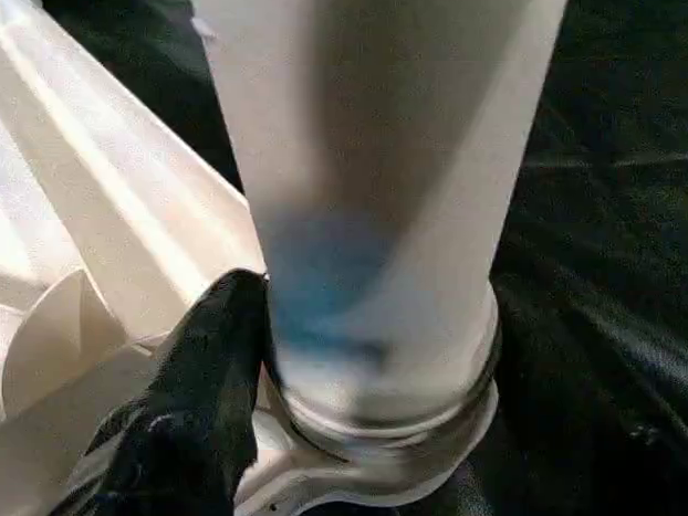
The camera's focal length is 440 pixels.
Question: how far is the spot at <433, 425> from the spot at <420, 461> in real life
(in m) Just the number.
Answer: 0.011

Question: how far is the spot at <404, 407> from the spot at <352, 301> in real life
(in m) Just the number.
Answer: 0.031

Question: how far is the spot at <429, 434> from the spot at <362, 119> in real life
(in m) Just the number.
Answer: 0.072

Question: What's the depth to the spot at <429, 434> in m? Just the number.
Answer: 0.096

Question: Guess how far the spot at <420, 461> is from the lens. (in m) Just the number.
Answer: 0.099

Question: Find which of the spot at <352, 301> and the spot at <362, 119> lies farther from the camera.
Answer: spot at <352, 301>

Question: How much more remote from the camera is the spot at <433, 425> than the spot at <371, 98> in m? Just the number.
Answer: 0.042

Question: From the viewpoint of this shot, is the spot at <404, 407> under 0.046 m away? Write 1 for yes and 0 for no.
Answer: 0

